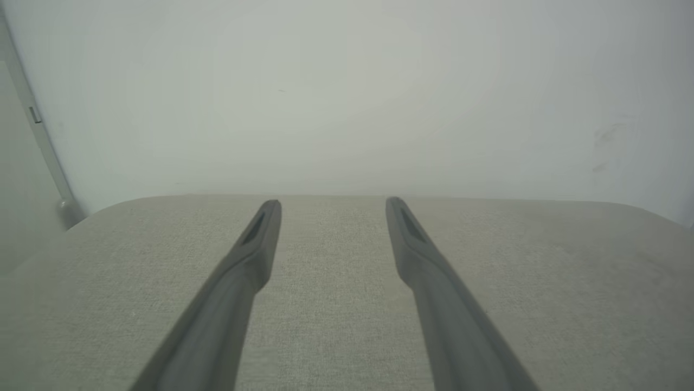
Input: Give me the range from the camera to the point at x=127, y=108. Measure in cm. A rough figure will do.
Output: 57cm
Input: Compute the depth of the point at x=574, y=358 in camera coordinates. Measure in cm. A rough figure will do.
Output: 22cm
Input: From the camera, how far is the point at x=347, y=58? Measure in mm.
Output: 559mm
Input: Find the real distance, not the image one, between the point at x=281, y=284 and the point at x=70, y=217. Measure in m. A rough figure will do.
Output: 0.74m
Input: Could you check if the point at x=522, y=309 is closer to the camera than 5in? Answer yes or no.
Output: no
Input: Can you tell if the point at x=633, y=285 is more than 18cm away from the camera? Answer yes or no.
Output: yes
